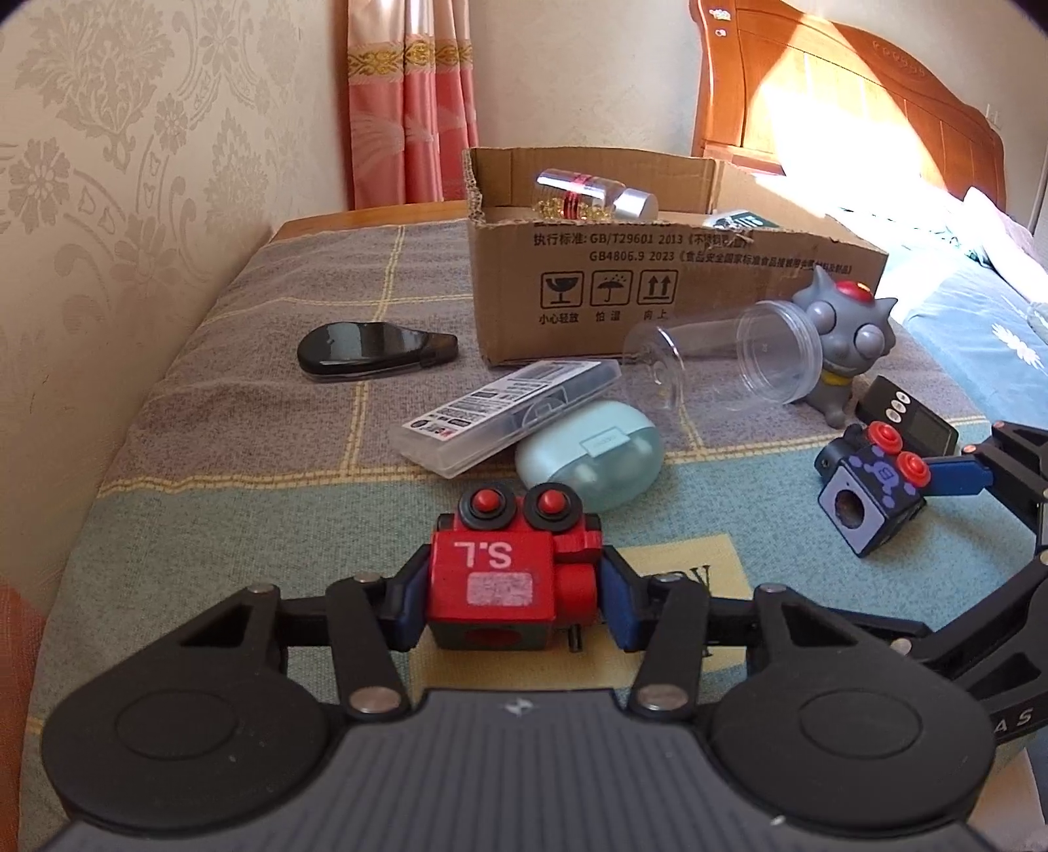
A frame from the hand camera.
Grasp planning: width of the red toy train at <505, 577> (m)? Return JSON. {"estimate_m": 0.047}
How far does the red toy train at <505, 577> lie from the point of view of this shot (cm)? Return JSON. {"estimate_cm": 12.8}
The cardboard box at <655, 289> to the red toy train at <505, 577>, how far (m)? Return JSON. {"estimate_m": 0.166}
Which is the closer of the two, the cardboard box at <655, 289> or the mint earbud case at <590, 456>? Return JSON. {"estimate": "mint earbud case"}
